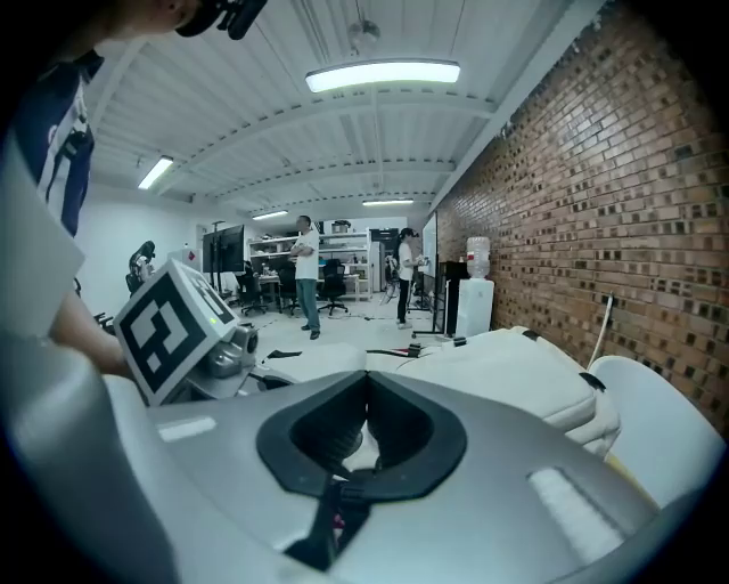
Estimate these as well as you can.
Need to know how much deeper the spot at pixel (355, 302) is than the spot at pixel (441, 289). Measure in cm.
201 centimeters
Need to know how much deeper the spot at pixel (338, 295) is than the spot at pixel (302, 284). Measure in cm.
123 centimeters
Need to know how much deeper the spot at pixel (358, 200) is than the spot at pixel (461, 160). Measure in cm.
207 centimeters
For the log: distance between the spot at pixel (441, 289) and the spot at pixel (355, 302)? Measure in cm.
245 centimeters
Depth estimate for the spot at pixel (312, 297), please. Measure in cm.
242 centimeters
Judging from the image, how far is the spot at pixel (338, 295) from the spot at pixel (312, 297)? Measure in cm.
122 centimeters
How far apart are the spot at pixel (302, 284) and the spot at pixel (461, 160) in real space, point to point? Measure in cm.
316 centimeters
